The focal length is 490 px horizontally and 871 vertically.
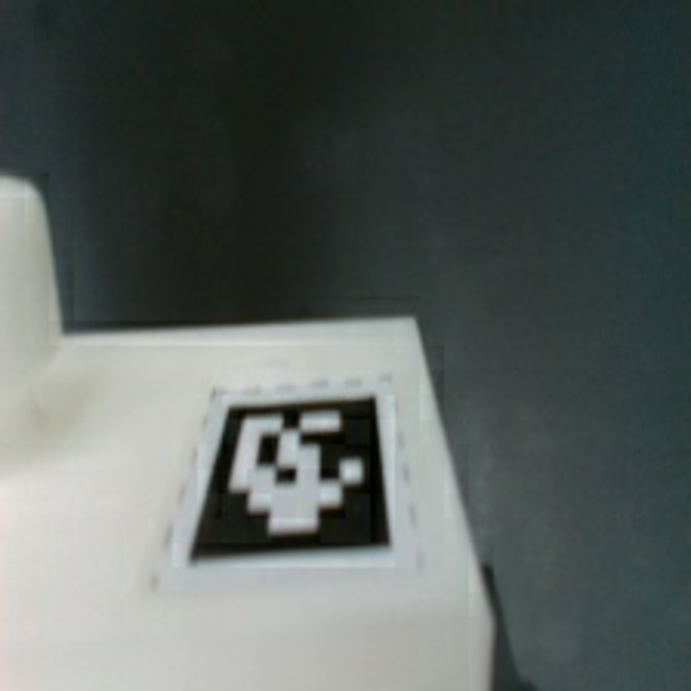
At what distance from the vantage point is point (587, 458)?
15.7cm

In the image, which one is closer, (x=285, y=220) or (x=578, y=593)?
(x=285, y=220)

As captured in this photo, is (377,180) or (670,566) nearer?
(377,180)

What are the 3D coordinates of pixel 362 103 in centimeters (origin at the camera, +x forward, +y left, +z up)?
(13.2, -0.3, 3.6)

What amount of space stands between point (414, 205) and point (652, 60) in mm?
68

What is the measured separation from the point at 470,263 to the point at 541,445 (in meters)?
0.042

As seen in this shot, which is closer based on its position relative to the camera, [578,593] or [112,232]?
[112,232]

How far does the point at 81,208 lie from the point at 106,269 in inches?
0.43

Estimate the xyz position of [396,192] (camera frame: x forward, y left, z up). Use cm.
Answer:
(13.7, -1.3, 2.3)

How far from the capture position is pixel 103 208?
13.3cm

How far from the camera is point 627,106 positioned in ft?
0.447

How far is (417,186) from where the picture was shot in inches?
5.40

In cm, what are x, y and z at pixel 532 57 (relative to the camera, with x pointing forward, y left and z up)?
(13.2, -4.9, 4.3)

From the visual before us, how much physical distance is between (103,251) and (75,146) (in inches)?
0.66

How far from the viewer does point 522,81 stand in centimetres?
13.3

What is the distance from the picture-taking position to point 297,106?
13.1 cm

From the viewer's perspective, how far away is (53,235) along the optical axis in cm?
13.4

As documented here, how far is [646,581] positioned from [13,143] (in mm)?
208

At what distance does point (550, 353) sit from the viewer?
0.149 m

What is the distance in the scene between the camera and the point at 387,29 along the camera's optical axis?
0.422 feet

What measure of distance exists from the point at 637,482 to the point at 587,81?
7.6cm
